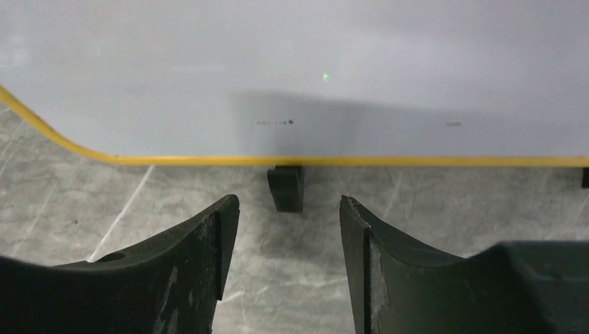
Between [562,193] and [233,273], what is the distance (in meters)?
0.18

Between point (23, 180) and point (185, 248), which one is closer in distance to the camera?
point (185, 248)

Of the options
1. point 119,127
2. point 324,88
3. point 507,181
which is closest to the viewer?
point 324,88

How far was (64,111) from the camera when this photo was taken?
0.12m

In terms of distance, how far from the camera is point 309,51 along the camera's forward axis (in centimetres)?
9.1

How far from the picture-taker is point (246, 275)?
171 mm

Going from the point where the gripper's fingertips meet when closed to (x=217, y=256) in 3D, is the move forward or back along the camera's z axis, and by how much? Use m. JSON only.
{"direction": "back", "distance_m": 0.032}

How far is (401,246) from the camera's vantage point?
8.3 centimetres

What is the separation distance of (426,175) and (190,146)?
12.1 centimetres

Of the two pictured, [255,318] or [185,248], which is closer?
[185,248]

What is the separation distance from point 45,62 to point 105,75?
0.02 metres

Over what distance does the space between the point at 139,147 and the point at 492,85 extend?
0.474 feet

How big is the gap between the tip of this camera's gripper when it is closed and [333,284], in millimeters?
57

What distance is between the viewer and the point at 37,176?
0.580ft

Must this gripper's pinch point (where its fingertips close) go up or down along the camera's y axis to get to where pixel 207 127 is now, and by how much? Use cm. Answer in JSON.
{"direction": "up", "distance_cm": 3.4}

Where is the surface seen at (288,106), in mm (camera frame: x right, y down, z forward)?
(-4, -22, 112)

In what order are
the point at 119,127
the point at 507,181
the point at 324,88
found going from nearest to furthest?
the point at 324,88
the point at 119,127
the point at 507,181

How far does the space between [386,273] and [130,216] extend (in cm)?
15.8

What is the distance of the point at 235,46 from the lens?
0.09 m

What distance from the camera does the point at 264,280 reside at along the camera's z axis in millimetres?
171

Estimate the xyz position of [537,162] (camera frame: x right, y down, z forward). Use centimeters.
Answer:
(10.5, -0.1, 13.2)

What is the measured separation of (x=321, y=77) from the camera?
0.326ft

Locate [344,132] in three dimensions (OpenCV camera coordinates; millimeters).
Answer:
(18, -13, 123)

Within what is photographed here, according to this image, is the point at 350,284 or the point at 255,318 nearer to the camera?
the point at 350,284

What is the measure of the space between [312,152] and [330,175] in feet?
0.11

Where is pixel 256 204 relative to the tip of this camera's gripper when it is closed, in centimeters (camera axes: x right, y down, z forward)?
(-1.9, 0.3, 2.0)

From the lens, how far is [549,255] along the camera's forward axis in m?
0.03
